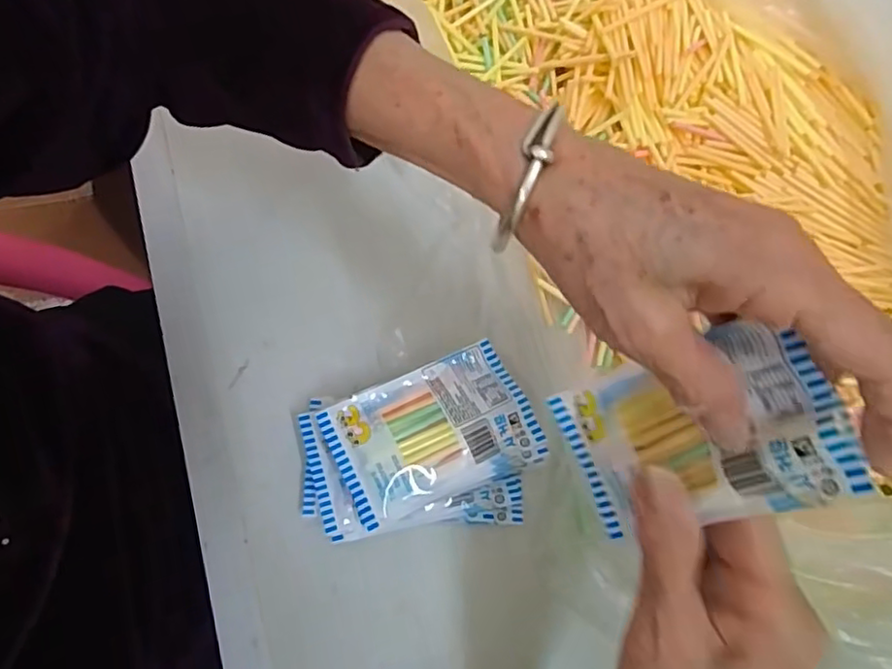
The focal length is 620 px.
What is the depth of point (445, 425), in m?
0.320
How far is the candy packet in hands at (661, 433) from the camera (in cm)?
23.0
